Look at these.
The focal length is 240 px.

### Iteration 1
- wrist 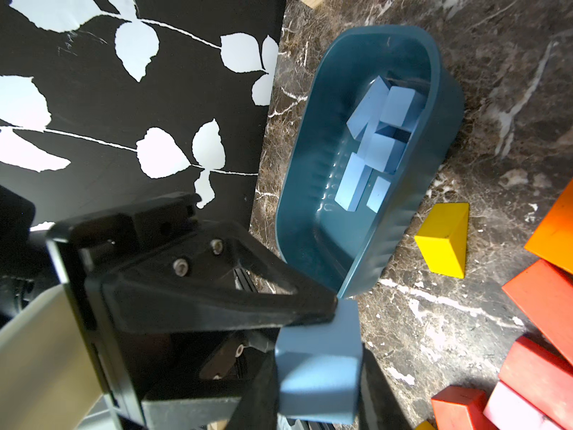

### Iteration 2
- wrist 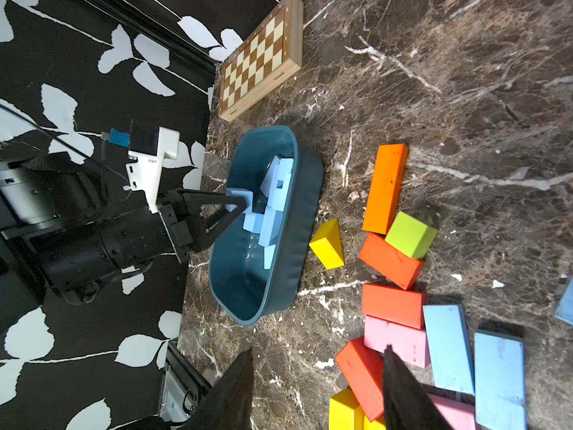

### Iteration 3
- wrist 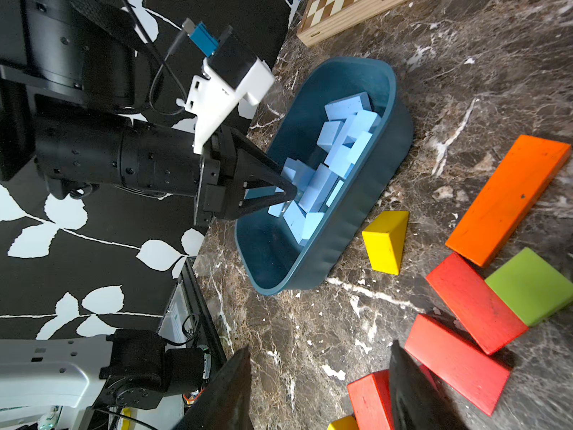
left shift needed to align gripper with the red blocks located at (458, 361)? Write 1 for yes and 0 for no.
0
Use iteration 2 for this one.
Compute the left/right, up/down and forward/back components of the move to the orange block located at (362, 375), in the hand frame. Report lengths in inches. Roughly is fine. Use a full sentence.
The TCP reaches the orange block located at (362, 375) after a tool-frame translation of 2in right, 5in down and 3in forward.
